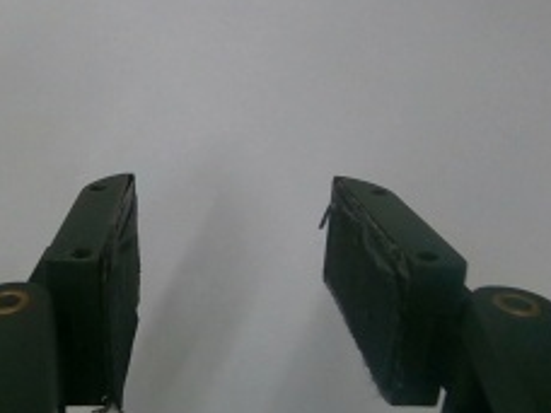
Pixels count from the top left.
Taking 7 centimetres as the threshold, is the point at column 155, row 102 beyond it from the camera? Yes
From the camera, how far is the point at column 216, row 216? 15.3 centimetres
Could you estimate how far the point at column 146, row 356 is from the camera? 13.8 centimetres
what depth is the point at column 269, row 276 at 15.2 centimetres
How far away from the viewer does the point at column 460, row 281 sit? 8.0 centimetres
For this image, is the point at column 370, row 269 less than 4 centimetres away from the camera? No
